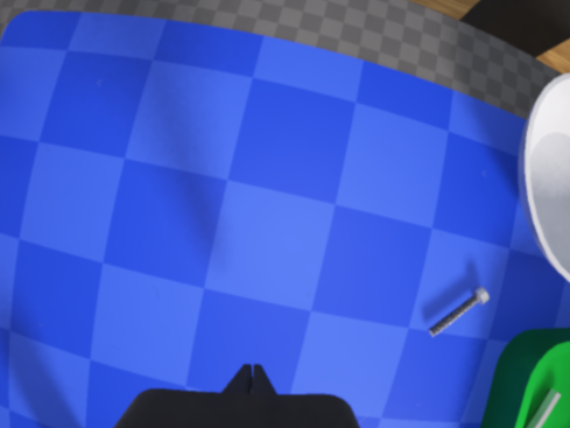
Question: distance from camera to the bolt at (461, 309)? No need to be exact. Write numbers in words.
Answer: Seven inches

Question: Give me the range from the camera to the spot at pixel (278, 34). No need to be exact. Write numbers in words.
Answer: Seven inches

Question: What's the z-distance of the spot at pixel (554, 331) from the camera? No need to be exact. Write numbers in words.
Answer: Seven inches

